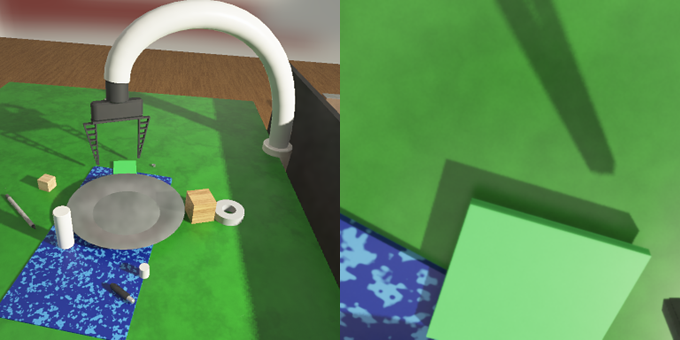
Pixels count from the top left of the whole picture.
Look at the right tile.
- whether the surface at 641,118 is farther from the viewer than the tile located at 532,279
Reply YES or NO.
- NO
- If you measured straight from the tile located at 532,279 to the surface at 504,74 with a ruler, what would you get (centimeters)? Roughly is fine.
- Close to 7 centimeters.
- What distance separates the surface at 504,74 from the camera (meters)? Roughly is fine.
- Approximately 0.13 meters.
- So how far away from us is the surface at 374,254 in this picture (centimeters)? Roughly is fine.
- Roughly 16 centimeters.
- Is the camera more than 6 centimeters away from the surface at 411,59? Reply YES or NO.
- YES
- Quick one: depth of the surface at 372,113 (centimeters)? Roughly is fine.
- I'd estimate 14 centimeters.
